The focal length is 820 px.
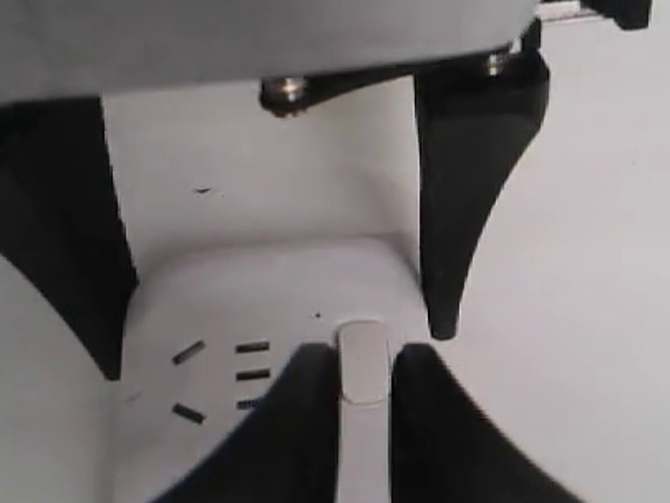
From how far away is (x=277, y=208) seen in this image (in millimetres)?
236

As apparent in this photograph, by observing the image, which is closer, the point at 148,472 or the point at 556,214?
the point at 148,472

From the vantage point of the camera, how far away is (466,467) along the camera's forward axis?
82 millimetres

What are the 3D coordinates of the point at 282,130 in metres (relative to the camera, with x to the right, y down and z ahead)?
(-0.016, -0.037, 0.247)

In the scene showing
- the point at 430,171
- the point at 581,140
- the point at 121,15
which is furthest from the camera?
the point at 581,140

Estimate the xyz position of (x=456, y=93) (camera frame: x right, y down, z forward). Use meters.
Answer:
(0.023, -0.029, 0.150)

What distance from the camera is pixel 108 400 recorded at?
0.701 feet

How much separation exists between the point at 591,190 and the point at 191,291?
118 millimetres

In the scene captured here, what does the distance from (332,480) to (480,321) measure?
113mm

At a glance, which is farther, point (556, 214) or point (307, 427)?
point (556, 214)

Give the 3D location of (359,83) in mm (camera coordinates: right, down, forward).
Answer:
(4, -31, 148)

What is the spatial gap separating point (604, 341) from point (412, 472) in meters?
0.134

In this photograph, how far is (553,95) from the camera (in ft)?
0.811

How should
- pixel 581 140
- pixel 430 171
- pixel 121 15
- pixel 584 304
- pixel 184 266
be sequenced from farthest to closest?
pixel 581 140 → pixel 584 304 → pixel 184 266 → pixel 430 171 → pixel 121 15

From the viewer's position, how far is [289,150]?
0.801 ft

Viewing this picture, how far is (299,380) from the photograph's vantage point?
103mm

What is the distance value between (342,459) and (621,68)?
15.1 centimetres

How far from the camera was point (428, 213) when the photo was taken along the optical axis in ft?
0.561

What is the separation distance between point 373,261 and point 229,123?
0.256 ft

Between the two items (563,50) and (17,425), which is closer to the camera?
(17,425)

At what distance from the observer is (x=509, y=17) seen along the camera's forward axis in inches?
3.35

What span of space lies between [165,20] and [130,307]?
0.124 meters

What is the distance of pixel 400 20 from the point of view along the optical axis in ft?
0.271
